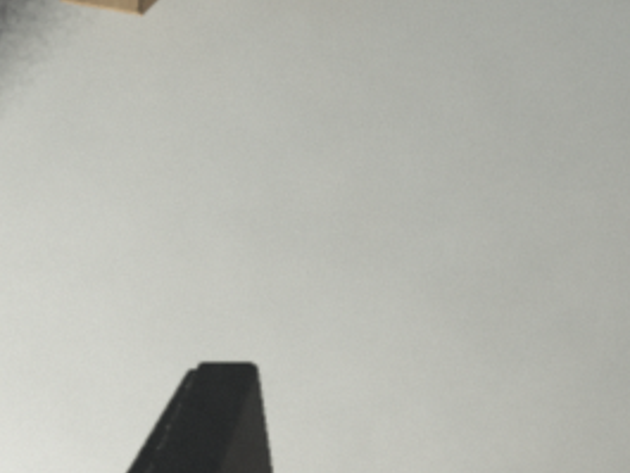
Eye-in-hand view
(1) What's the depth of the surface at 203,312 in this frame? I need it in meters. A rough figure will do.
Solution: 0.38 m
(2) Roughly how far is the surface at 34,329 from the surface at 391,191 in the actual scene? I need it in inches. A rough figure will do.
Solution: 6 in
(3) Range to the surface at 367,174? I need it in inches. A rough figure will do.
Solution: 14 in
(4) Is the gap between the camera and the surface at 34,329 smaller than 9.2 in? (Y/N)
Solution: N
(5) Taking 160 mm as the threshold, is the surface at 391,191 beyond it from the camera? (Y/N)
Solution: Y
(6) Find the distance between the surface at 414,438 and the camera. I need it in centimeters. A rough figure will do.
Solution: 40 cm
